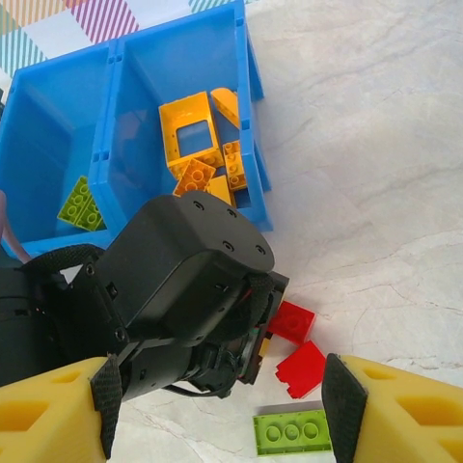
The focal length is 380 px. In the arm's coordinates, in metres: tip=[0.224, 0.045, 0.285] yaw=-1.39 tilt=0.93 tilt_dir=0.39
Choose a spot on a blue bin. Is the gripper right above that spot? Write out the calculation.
Blue bin: at (201, 52)
Spot straight below the gripper: (306, 402)
Error right in the picture: about -0.074 m
Error up in the picture: about 0.381 m
Picture right, in the arm's axes = (cos(yaw), sin(yaw)) = (cos(-1.39), sin(-1.39)) = (0.180, -0.984)
Picture up, in the arm's axes = (-sin(yaw), cos(yaw)) = (0.984, 0.180)
Move = error right * picture right + error up * picture up = -0.074 * (0.180, -0.984) + 0.381 * (0.984, 0.180) = (0.362, 0.141) m
New position = tip + move = (0.224, 0.045) + (0.362, 0.141) = (0.586, 0.186) m
Distance to move = sqrt(0.362^2 + 0.141^2) = 0.388 m
Lined up (within 0.02 m)? 0.388 >= 0.02, so no
